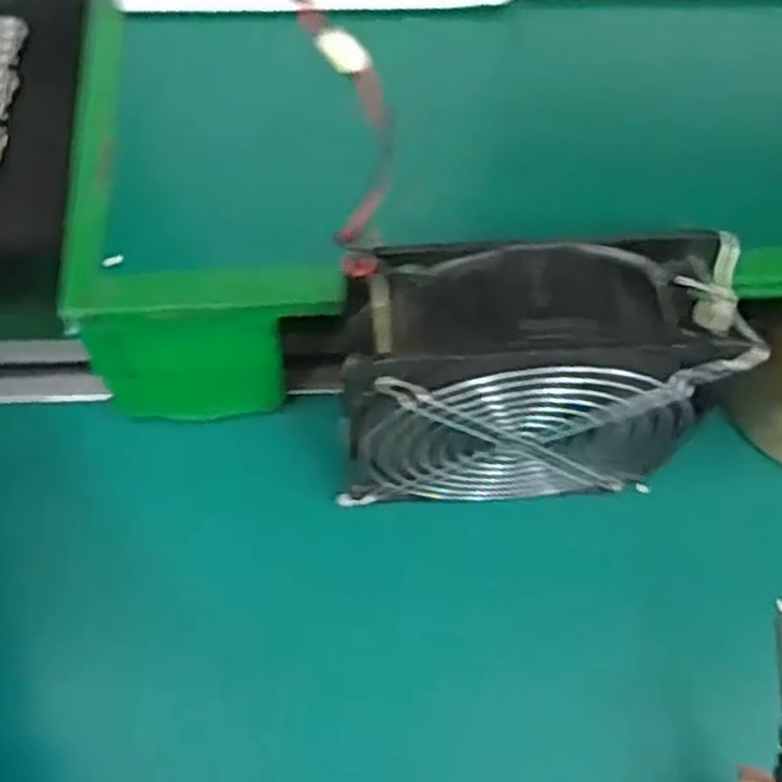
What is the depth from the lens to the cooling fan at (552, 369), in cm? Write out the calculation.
Opposite edges: (343, 382), (765, 358)
True span across the view ≈ 18.5 cm
Span in the image = √((765 - 343)² + (382 - 358)²) = 423 px
Focal length ≈ 840 px
Depth = focal length · true span / span in the image = 840 · 18.5 / 423 = 36.7 cm
